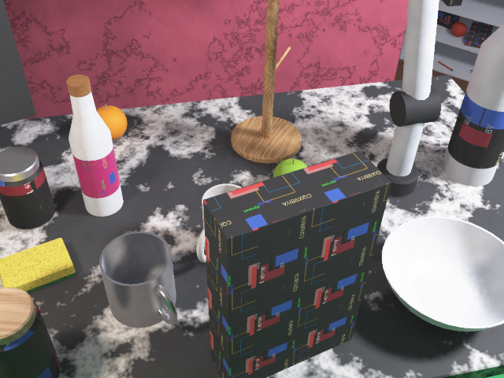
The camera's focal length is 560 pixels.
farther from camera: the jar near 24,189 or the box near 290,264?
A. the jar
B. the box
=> A.
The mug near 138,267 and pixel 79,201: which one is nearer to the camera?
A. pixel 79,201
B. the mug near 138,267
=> B.
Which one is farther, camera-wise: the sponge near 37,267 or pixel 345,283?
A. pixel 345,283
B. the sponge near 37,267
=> B.
